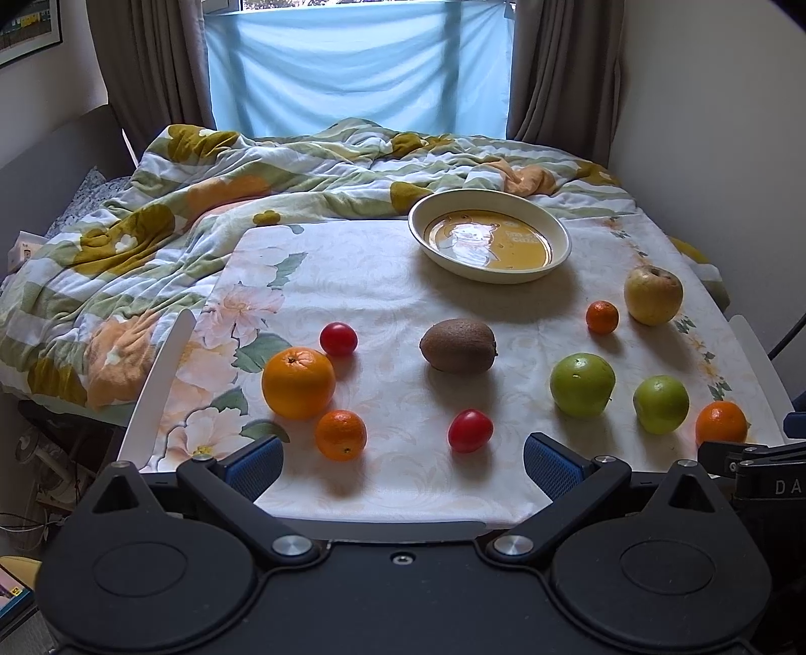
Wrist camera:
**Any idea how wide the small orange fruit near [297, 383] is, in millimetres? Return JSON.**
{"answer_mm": 55}

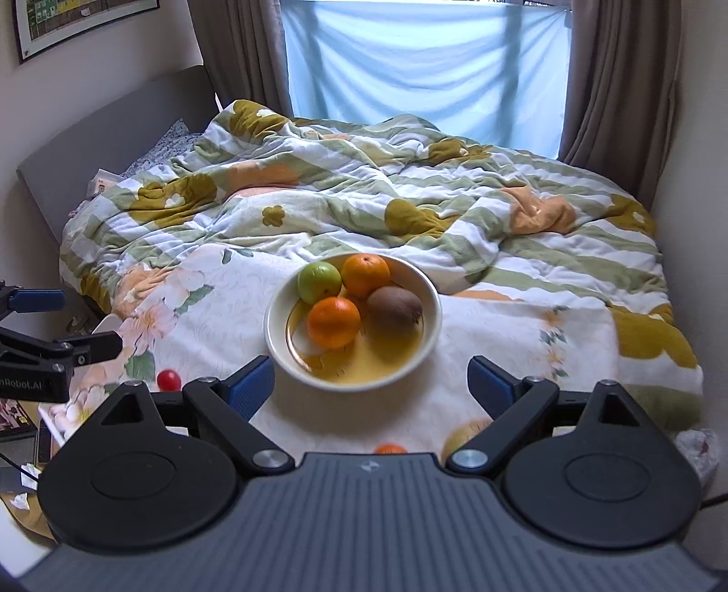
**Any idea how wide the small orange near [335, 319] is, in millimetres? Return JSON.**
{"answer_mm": 56}

